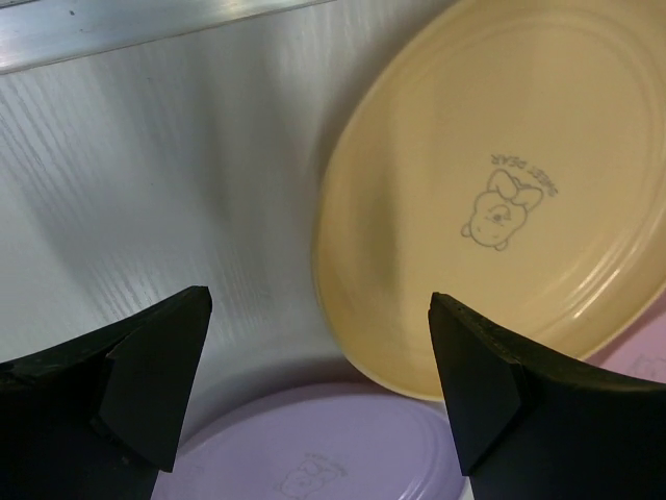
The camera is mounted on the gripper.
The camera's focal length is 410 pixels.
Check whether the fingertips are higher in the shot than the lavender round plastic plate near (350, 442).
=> Yes.
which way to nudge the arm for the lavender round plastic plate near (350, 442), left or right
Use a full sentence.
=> To reach the lavender round plastic plate near (350, 442), the hand has to go right.
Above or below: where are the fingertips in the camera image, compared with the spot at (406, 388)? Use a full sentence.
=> The fingertips appear above the spot at (406, 388) in the camera image.
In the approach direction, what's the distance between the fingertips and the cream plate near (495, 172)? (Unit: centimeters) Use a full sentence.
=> The along-axis distance from the fingertips to the cream plate near (495, 172) works out to 6.5 centimeters.
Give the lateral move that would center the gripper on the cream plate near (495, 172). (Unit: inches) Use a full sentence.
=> Taken left-right from the claw, the cream plate near (495, 172) is located 3.1 inches right.
